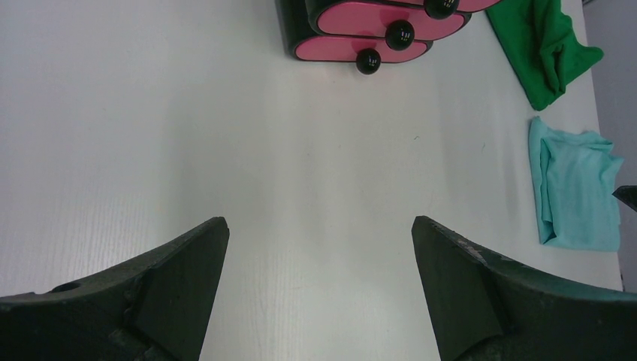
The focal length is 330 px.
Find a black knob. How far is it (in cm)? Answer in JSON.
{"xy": [368, 58], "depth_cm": 37.4}
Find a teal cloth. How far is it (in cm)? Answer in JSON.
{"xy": [574, 163], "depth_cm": 58.1}
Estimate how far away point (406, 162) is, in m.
0.43
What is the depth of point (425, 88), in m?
0.47
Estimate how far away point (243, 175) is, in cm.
33.8
